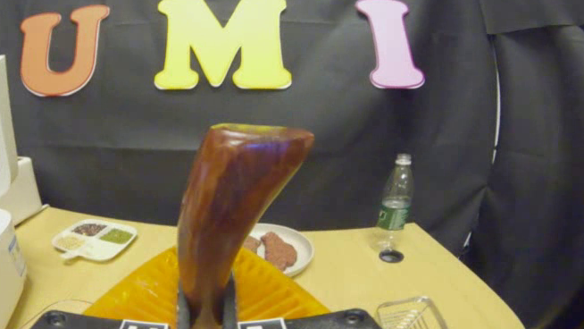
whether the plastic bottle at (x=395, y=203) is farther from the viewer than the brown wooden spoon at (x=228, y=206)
yes
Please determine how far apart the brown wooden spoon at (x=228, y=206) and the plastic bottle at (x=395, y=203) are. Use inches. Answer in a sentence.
The distance from the brown wooden spoon at (x=228, y=206) to the plastic bottle at (x=395, y=203) is 21.5 inches.
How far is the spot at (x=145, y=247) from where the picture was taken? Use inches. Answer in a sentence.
The distance between the lens and the spot at (x=145, y=247) is 20.3 inches.
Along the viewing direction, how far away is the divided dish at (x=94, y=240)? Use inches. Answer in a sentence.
The camera depth at the divided dish at (x=94, y=240) is 18.4 inches.
